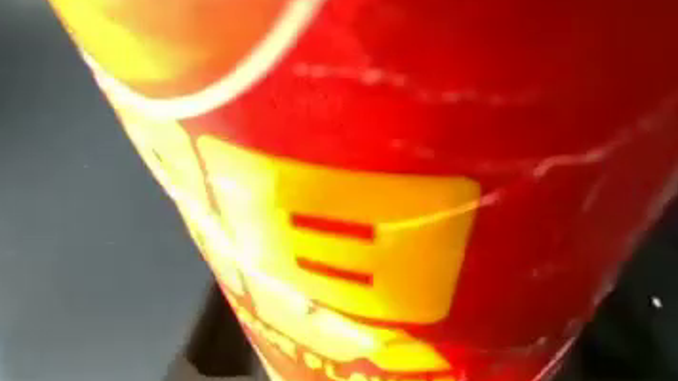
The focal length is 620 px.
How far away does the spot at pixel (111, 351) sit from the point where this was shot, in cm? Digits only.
18.2
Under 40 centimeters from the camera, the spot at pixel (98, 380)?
yes
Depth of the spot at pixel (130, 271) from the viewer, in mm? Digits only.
196
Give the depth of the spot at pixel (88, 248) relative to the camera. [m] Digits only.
0.200
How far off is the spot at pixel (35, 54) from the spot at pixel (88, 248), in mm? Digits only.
94
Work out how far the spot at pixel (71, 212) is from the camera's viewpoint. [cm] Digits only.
20.8
